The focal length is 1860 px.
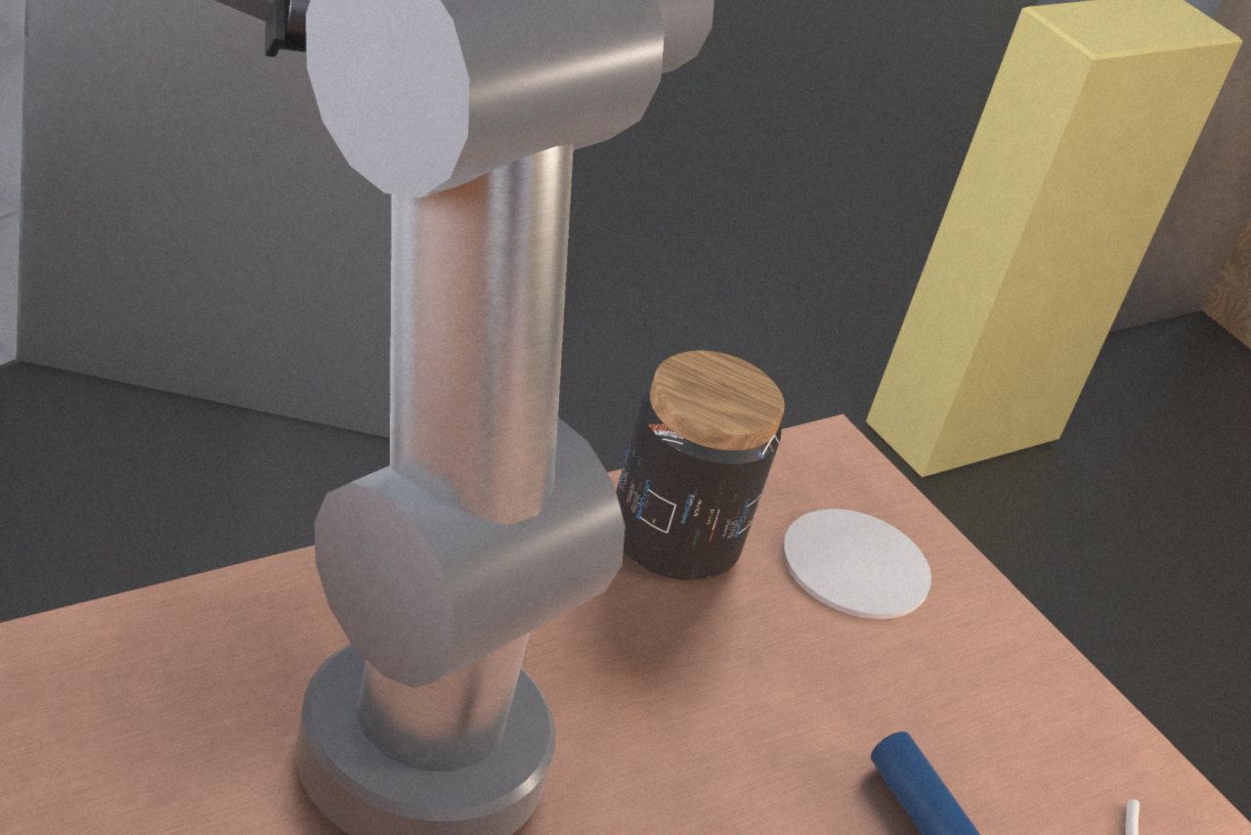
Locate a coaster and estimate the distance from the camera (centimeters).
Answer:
[856,563], 111.1 centimeters

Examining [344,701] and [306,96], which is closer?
[344,701]

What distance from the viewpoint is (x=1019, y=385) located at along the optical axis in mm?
2280

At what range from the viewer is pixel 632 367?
234.4cm

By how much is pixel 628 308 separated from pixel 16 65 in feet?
2.858

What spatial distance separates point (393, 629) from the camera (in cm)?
80.5

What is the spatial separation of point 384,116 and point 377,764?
1.069 ft

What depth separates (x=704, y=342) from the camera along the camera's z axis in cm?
242.3

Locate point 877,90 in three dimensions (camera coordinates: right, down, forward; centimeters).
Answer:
(42.5, -55.2, 313.1)

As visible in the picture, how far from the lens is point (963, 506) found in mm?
2266

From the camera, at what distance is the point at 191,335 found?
2.055 metres

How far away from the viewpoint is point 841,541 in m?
1.125

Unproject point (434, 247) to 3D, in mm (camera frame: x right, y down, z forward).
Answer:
(-75, -67, 728)

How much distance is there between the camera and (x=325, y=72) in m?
0.714

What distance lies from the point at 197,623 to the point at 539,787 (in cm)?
20.6

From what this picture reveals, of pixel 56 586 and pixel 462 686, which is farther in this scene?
pixel 56 586

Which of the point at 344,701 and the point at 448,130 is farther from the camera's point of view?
the point at 344,701

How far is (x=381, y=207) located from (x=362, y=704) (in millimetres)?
1125
